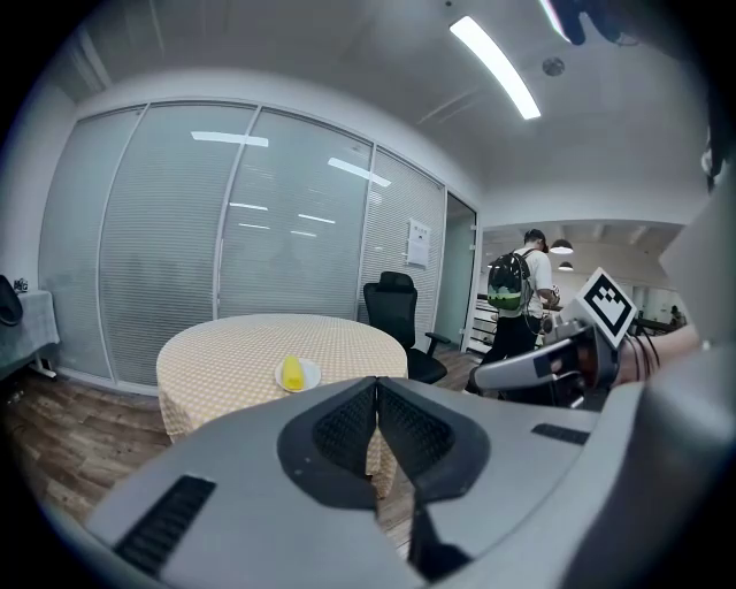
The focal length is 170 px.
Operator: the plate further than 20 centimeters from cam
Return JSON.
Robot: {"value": true}
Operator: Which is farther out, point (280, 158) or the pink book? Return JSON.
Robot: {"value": null}
